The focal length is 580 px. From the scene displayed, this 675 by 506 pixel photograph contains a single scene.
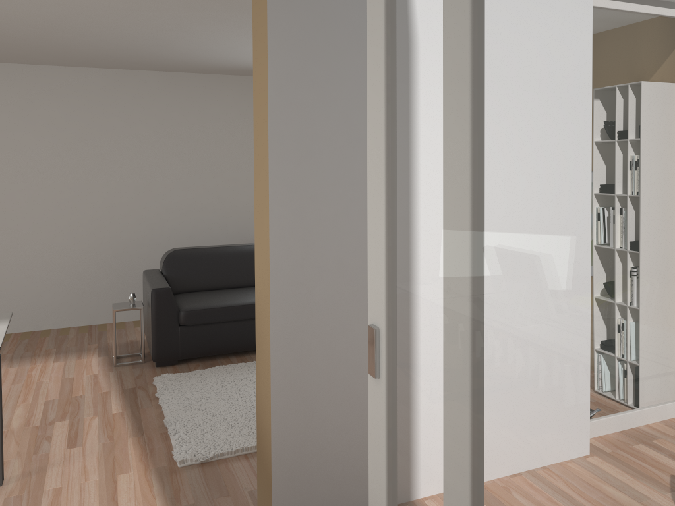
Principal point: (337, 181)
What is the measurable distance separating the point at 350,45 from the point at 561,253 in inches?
68.5

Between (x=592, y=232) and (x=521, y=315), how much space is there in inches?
10.4

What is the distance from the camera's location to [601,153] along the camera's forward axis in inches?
39.5

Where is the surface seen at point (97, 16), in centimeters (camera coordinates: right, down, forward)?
(-159, -110, 386)

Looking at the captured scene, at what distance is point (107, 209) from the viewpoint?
19.6 ft

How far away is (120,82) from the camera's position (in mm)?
5989

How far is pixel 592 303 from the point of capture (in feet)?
3.38

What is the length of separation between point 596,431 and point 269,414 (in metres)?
1.79

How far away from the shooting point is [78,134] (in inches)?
230

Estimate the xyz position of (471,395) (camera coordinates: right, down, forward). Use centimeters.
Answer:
(32, 51, 137)

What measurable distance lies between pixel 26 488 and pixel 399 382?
7.70ft

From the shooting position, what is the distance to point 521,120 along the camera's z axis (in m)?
1.19

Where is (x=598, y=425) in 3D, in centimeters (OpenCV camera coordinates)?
(46, 43, 102)

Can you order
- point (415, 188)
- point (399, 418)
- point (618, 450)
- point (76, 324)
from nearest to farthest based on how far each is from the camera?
point (618, 450) → point (415, 188) → point (399, 418) → point (76, 324)

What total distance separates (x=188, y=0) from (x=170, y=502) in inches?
108

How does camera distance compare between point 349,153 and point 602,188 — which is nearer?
point 602,188

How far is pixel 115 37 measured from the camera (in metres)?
4.50

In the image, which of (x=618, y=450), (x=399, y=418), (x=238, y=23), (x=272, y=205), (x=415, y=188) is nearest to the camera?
(x=618, y=450)

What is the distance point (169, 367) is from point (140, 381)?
31 cm

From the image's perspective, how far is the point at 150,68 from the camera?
593cm

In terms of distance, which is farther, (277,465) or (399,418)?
(277,465)

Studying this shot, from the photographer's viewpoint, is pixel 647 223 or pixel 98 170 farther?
pixel 98 170

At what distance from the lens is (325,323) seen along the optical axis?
2.61 meters
